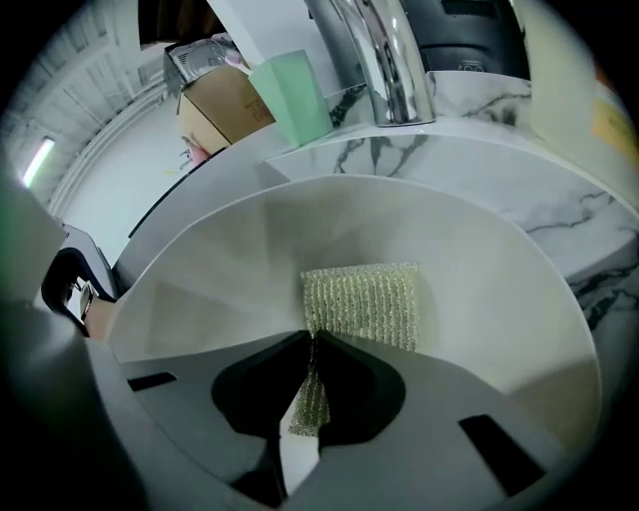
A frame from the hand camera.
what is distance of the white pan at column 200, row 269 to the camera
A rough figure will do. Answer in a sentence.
The depth is 103 millimeters.
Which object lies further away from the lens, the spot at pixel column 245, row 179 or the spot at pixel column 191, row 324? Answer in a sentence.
It's the spot at pixel column 245, row 179.
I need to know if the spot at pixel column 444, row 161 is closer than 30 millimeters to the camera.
No
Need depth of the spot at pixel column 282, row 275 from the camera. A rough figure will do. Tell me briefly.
133 millimeters.
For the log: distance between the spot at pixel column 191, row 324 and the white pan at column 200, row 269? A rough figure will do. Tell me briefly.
Close to 50 millimeters.
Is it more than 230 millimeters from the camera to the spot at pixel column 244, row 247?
No
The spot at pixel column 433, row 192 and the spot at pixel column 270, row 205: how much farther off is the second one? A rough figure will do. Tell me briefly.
About 33 millimeters.
